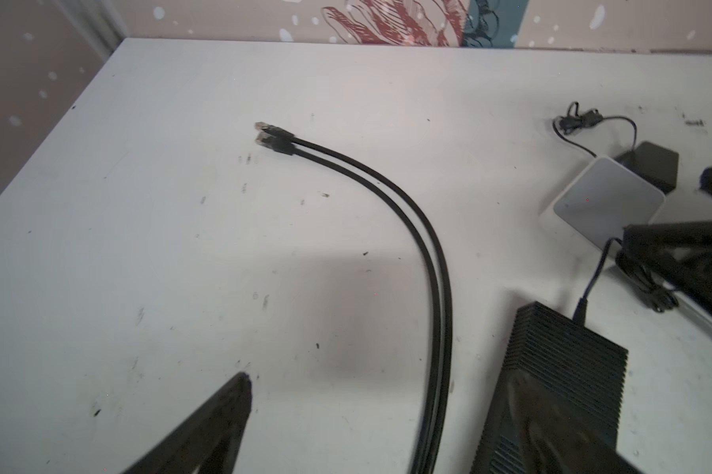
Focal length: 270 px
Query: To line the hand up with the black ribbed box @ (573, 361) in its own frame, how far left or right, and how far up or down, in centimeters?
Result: 13.4 centimeters right, 6.7 centimeters down.
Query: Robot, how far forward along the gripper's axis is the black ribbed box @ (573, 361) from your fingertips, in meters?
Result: 0.061 meters.
